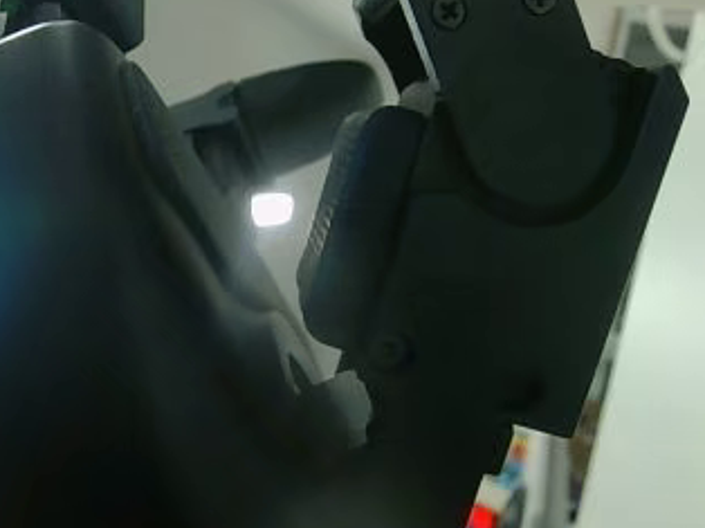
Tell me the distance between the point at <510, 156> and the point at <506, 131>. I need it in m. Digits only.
0.003
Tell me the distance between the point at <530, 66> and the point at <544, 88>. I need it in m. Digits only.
0.003
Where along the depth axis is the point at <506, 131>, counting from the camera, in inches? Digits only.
2.8
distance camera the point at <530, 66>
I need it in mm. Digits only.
69
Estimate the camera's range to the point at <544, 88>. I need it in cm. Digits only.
6.9
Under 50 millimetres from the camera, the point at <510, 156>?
Nope
